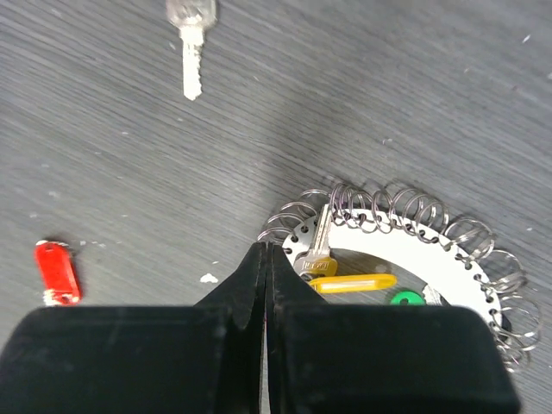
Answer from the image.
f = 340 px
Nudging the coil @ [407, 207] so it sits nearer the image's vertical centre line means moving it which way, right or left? Left
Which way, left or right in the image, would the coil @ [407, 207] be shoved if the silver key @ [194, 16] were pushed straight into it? Right
